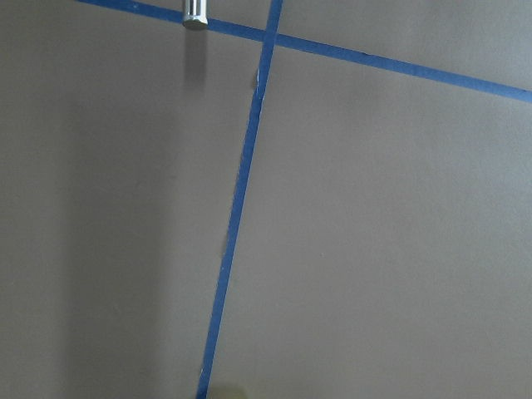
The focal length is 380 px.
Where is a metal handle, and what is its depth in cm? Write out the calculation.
Location: (194, 20)
Endpoints: (183, 14), (206, 14)
Span in pixels = 206 − 183 = 23 px
True span ≈ 1.7 cm
Distance = focal length × true span / span in pixels = 380 × 1.7 / 23 = 28.1 cm
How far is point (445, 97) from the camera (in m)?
0.360
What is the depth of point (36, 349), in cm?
35.9
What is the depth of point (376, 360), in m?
0.388
